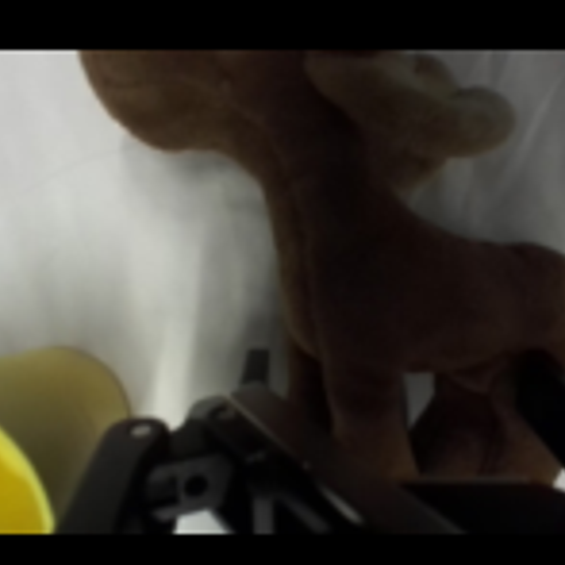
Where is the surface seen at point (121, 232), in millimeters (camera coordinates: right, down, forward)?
(-62, -19, 184)

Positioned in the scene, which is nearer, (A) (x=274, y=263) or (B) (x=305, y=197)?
(B) (x=305, y=197)

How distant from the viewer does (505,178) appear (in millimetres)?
179

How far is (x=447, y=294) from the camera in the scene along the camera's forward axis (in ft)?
0.417

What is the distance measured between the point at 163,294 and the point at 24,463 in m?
0.085

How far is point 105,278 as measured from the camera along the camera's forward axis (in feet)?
0.607

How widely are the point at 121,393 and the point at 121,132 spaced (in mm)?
101

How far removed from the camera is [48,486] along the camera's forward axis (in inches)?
4.45

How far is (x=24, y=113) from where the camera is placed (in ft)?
0.596

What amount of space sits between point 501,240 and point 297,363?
0.319ft

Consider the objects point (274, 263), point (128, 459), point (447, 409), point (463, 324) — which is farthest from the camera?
point (274, 263)

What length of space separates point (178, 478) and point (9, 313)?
0.126m

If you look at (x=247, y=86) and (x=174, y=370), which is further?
(x=174, y=370)

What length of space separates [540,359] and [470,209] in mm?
69

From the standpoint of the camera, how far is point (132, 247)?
184 mm

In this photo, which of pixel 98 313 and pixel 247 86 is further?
pixel 98 313

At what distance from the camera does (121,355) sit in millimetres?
187

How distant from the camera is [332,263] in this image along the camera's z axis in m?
0.128

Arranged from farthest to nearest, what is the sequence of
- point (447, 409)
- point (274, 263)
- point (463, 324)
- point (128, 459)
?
point (274, 263) → point (447, 409) → point (463, 324) → point (128, 459)

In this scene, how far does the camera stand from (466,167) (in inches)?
7.02

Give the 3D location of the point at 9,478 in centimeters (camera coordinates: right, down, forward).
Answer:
(-10.7, 7.8, 18.5)

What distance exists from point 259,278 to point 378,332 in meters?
0.069

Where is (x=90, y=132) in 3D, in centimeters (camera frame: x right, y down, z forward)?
(-7.3, -5.7, 18.1)
